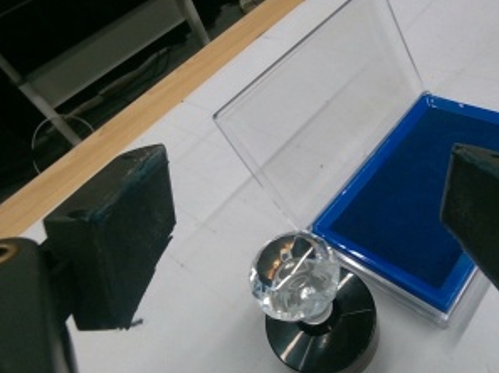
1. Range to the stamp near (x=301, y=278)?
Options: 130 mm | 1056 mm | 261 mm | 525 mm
130 mm
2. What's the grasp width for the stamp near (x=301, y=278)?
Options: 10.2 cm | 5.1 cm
5.1 cm
